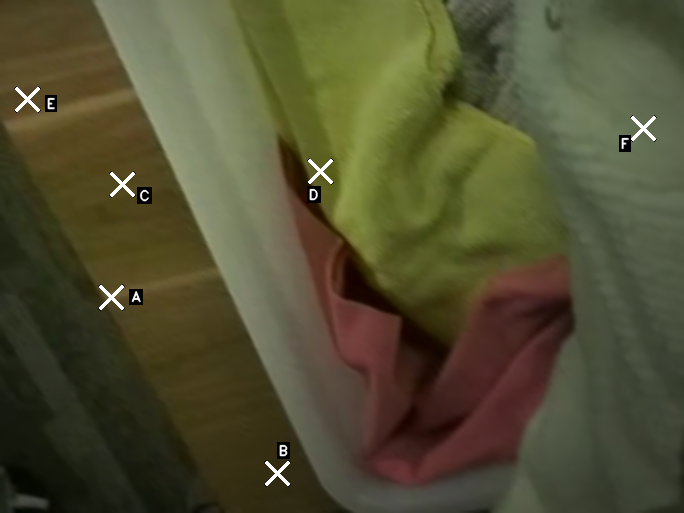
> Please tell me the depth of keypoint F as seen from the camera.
150 mm.
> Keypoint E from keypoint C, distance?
92 mm.
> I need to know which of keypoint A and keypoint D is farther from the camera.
Keypoint A.
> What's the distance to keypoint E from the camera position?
902 mm.
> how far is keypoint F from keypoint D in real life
369 mm.
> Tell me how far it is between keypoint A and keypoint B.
227 mm.
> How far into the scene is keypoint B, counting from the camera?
1025 mm.
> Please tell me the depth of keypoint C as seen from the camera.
916 mm.
